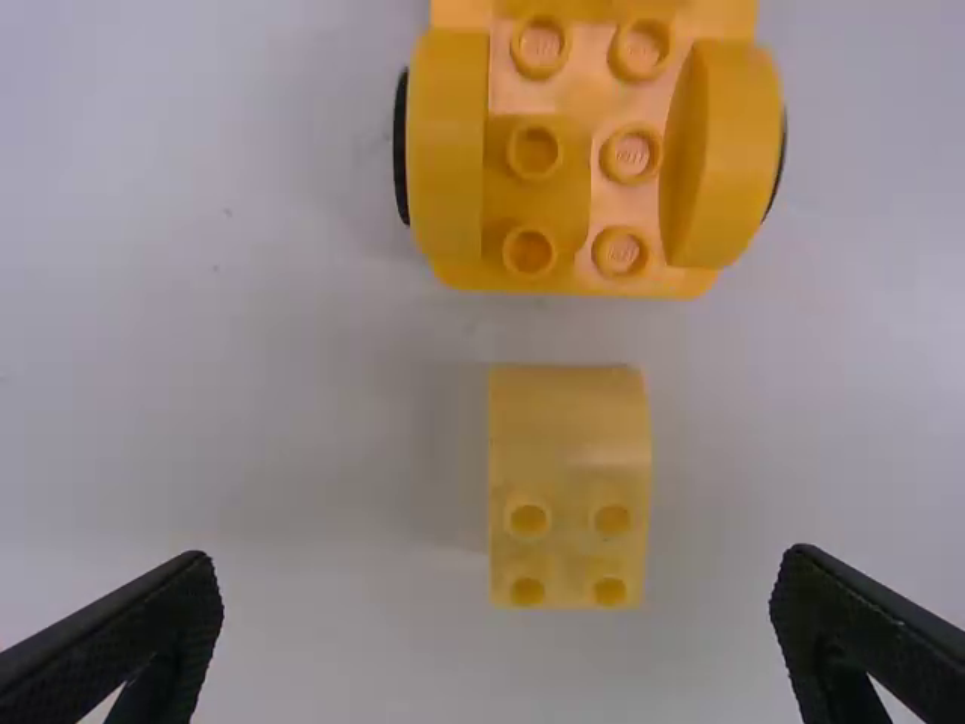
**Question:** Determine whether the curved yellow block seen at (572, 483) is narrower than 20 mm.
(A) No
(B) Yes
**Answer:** A

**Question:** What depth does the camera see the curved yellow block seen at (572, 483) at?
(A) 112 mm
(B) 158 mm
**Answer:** A

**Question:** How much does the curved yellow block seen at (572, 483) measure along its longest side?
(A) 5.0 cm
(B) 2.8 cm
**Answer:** A

